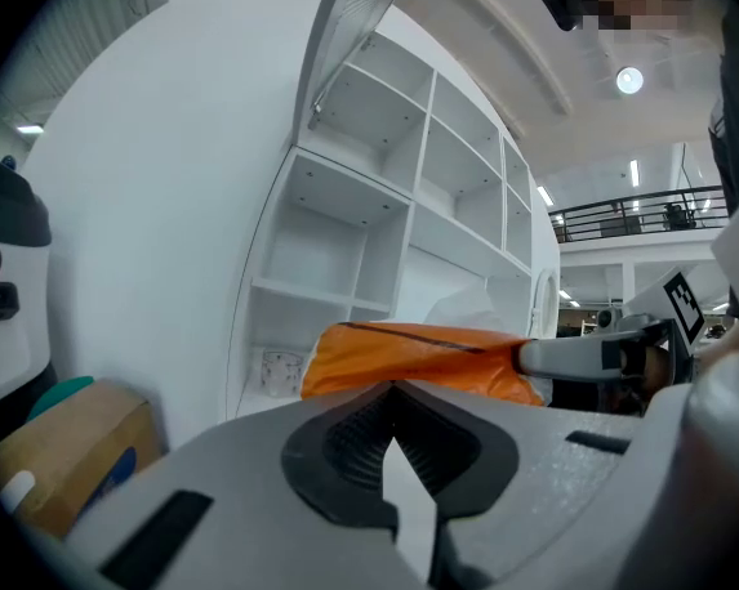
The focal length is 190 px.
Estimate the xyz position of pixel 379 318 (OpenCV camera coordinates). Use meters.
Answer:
(0.022, 0.052, 0.418)

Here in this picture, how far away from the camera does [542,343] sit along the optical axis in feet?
0.32

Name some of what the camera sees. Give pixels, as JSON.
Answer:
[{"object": "orange pack", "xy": [413, 357]}]

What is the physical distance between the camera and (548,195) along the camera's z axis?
3.17 metres

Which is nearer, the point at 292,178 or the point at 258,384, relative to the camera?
the point at 292,178

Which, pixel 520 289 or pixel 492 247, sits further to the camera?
pixel 520 289

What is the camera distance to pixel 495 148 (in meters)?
0.61

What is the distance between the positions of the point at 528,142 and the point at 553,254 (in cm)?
402.6

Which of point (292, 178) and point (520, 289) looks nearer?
point (292, 178)

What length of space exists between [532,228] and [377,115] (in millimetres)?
813

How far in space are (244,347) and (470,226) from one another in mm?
832

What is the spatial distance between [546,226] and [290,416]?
2361 mm

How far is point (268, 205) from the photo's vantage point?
28.3 cm

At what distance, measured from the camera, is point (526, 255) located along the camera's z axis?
70.8 cm

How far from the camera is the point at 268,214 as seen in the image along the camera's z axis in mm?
288

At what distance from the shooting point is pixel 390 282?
0.41 m

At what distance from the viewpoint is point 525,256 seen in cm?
71.2

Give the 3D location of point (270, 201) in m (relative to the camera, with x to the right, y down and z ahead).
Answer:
(-0.165, -0.151, 0.284)
